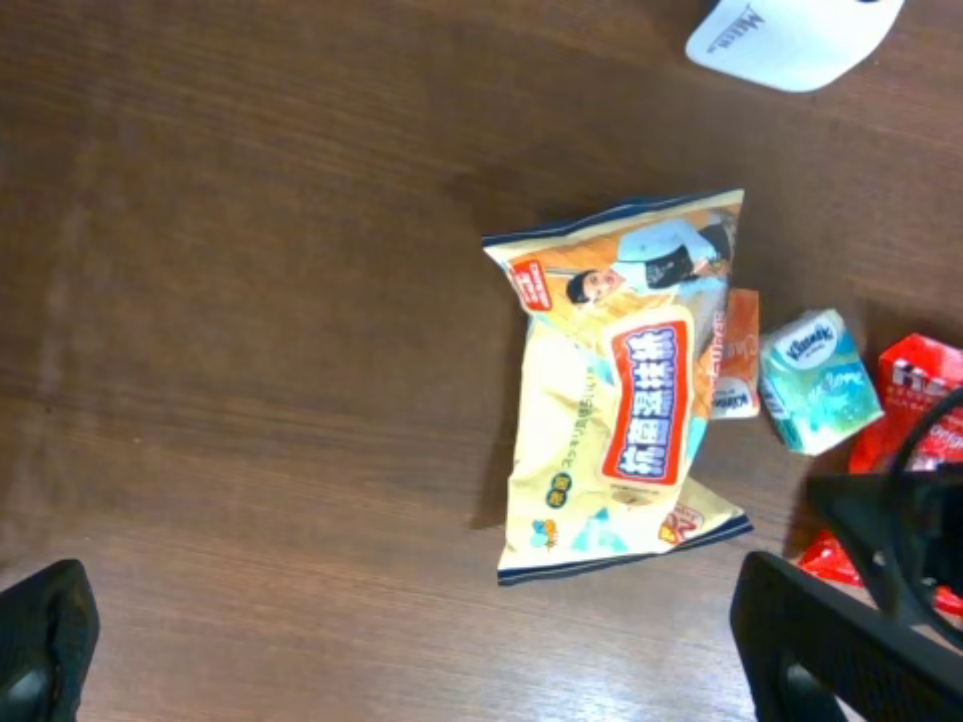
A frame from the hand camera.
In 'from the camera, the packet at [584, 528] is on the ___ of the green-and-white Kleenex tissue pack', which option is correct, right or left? left
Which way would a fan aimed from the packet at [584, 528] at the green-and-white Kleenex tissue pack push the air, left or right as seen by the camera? right
